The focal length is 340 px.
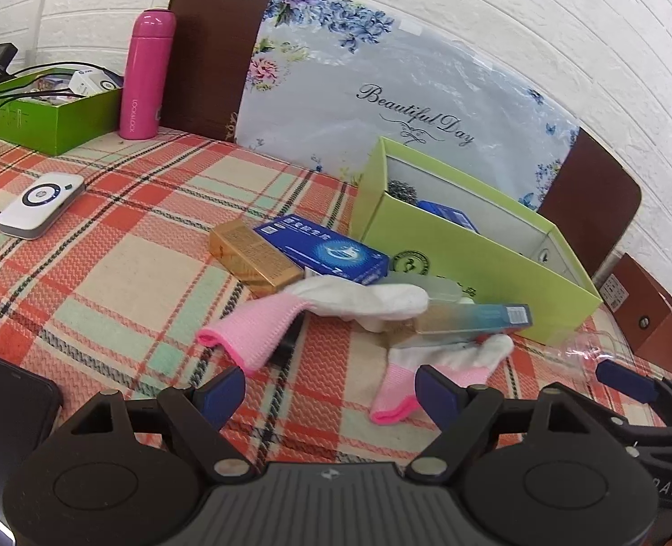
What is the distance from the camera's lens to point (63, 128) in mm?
282

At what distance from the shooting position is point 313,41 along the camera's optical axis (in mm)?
364

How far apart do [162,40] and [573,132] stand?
60.0 cm

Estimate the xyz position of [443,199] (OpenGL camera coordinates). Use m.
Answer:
(0.134, 0.092, -0.397)

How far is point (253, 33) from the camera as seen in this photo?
0.364m

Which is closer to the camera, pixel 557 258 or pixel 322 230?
pixel 322 230

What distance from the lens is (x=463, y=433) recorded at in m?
0.071

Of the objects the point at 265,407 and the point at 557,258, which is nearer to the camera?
the point at 265,407

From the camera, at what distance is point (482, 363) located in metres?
0.234

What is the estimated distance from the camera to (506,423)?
0.083m

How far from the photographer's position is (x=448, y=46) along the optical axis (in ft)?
1.148

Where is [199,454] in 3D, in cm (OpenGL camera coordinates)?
(-3.0, -3.9, -6.1)

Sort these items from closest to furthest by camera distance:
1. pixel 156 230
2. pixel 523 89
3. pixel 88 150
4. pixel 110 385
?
pixel 110 385
pixel 156 230
pixel 88 150
pixel 523 89

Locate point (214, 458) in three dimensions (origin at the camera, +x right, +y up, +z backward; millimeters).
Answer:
(-26, -39, -60)

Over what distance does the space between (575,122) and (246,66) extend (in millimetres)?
491

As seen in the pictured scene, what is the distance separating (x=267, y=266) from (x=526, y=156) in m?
0.415

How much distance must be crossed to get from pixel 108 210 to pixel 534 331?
0.449 meters

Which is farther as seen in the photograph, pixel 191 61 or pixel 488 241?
pixel 191 61

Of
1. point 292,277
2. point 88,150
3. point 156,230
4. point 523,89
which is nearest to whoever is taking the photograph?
point 292,277

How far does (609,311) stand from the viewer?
483 mm

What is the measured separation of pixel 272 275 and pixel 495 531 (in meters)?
0.213

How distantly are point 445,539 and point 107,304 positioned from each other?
0.755 ft

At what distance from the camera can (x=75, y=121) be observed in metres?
0.299
